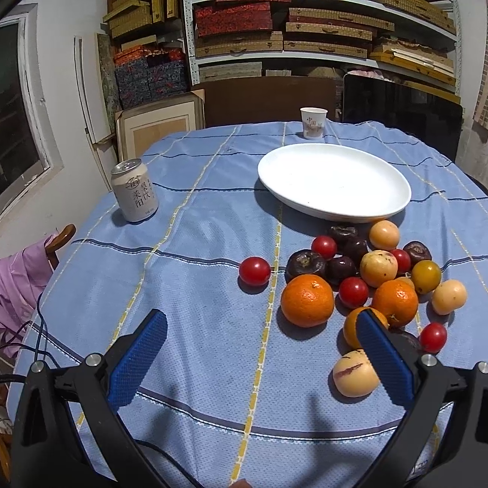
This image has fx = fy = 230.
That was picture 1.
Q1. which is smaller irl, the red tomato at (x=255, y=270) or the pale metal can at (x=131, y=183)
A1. the red tomato

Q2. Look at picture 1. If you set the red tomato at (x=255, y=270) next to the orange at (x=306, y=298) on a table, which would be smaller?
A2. the red tomato

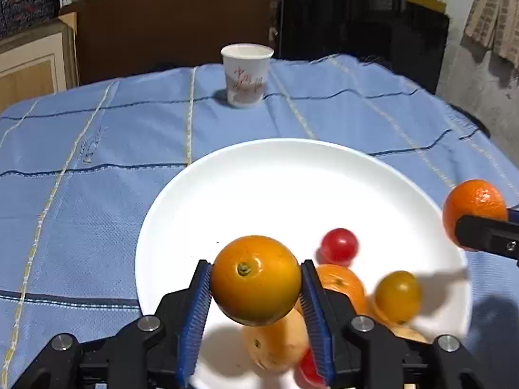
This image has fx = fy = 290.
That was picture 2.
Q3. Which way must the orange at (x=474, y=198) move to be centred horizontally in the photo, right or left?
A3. left

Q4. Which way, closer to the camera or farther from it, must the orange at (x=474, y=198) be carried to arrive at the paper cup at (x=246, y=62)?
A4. farther

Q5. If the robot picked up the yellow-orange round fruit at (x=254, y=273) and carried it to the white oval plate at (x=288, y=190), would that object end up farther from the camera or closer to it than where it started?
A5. farther

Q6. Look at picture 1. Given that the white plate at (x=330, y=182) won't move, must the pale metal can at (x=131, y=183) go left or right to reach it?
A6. right

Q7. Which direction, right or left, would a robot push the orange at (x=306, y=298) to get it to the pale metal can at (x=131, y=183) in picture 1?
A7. left

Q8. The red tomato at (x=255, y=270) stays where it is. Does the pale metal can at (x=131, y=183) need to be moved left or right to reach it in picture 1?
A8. right

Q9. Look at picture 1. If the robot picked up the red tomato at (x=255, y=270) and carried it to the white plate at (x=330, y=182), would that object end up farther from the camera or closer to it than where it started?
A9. farther

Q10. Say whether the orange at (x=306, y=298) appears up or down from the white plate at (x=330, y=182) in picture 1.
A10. down

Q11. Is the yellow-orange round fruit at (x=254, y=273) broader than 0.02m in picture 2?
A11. yes

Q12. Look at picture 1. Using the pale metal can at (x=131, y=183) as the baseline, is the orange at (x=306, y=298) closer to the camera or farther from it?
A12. closer

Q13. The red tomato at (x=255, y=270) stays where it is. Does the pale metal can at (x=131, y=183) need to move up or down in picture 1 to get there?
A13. down

